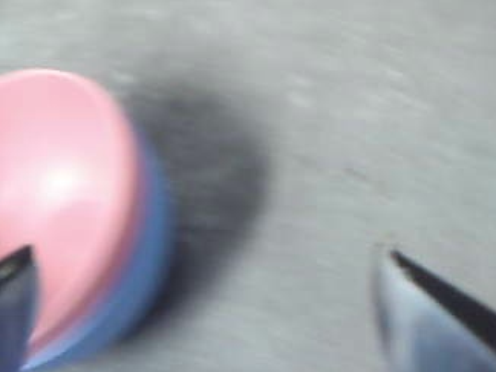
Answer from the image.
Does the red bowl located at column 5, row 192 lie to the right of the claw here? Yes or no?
No.

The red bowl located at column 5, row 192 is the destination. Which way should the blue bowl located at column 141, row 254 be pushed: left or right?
Left.

